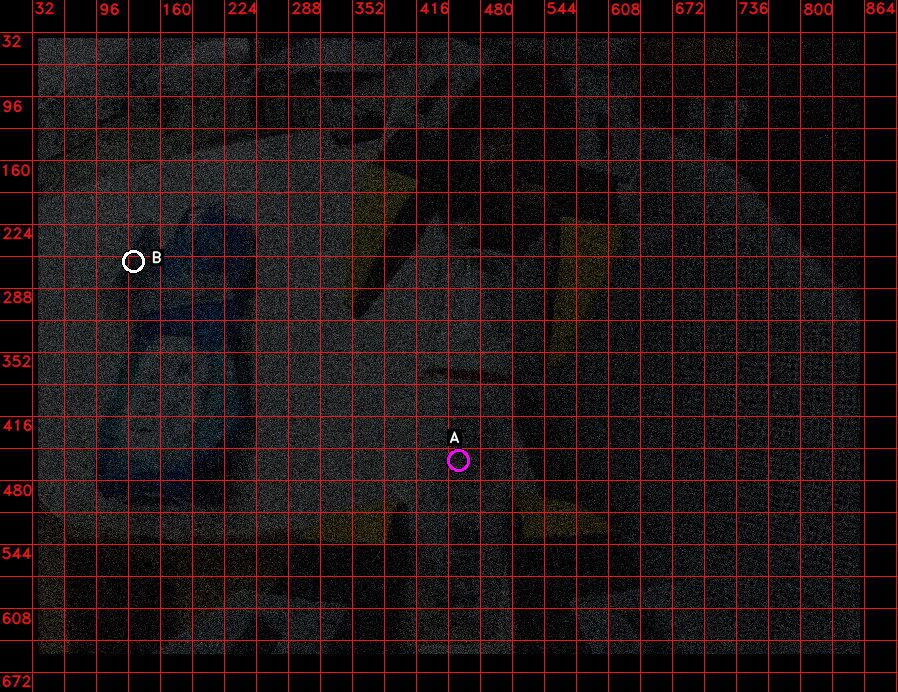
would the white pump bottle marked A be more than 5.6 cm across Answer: no
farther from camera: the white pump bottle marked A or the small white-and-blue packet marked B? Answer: The small white-and-blue packet is further.
